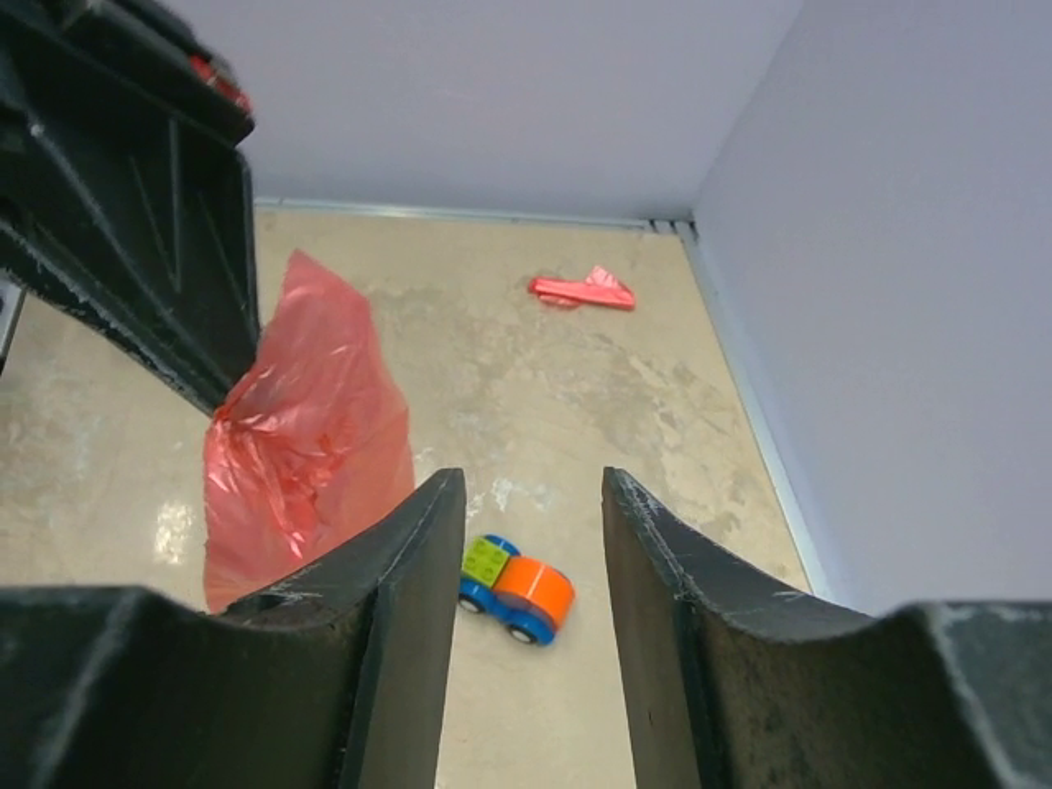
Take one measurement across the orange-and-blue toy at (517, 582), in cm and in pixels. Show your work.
True size ≈ 5.6 cm
Opposite edges: (497, 618), (531, 558)
Size in the image = √((531 - 497)² + (618 - 558)²) = 69 px
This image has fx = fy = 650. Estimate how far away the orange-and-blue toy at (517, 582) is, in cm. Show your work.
Distance from the camera = focal length × true size / size in the image = 650 × 5.6 / 69 = 52.8 cm
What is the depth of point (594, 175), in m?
0.82
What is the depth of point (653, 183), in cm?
85.1
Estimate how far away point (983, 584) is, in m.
0.49
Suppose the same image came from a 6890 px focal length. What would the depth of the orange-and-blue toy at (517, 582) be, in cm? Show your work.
Distance from the camera = focal length × true size / size in the image = 6890 × 5.6 / 69 = 559.2 cm
